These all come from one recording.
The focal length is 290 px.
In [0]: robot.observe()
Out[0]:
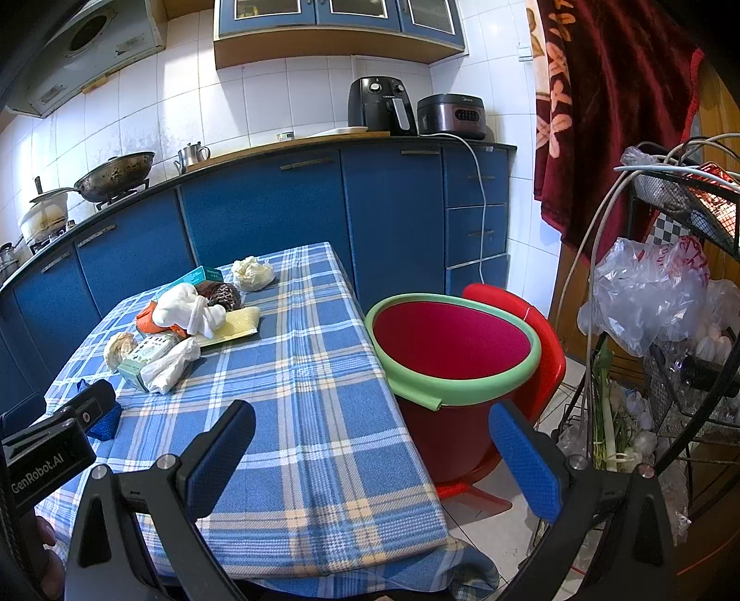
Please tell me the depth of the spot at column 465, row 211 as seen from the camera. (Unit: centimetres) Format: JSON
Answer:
{"value_cm": 100.3}
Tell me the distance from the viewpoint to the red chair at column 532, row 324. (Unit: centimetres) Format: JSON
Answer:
{"value_cm": 39.3}
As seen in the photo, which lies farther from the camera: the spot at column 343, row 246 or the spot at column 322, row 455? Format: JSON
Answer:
{"value": "spot at column 343, row 246"}
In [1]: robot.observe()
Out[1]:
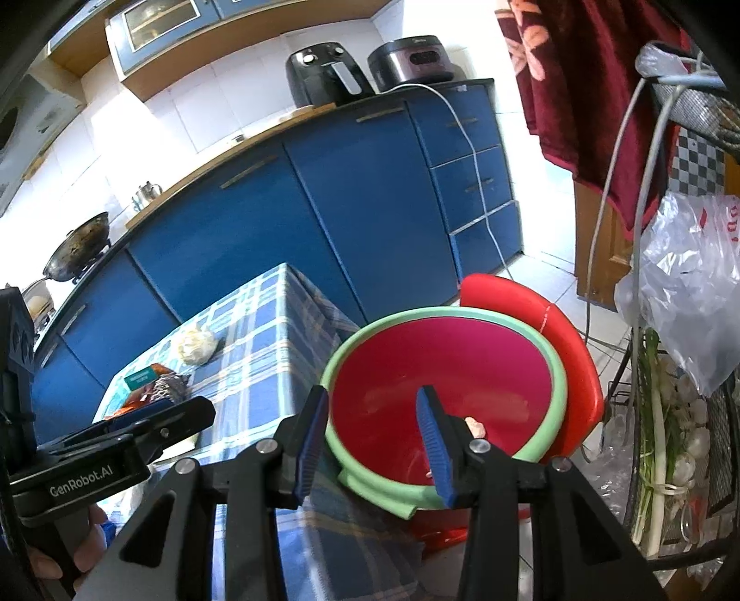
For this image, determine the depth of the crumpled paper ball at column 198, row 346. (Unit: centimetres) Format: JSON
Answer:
{"value_cm": 31.3}
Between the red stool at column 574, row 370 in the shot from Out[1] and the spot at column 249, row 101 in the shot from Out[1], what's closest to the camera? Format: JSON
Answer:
{"value": "red stool at column 574, row 370 in the shot from Out[1]"}
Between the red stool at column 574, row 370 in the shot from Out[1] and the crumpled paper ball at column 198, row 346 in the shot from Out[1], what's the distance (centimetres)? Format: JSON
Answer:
{"value_cm": 43.2}
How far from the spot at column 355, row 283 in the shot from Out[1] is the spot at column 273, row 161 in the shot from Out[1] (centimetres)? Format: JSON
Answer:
{"value_cm": 42.5}
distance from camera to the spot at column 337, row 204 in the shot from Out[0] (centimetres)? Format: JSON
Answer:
{"value_cm": 78.8}
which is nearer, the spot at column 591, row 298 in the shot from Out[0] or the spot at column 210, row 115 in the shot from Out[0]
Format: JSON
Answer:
{"value": "spot at column 591, row 298 in the shot from Out[0]"}
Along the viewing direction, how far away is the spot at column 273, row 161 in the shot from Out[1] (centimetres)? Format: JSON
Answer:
{"value_cm": 58.0}
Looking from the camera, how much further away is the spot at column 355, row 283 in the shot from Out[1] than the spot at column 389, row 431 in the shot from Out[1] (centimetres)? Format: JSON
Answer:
{"value_cm": 44.6}
